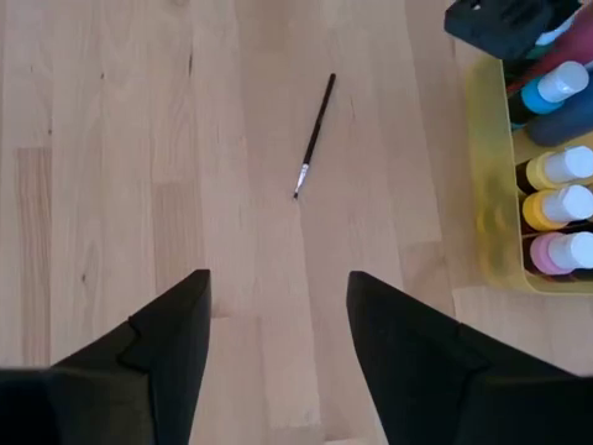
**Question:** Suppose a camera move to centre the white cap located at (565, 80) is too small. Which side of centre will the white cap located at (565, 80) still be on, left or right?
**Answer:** Right.

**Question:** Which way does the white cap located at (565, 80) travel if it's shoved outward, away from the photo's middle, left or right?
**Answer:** Right.

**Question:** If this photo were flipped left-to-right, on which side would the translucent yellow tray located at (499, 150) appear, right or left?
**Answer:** Left.

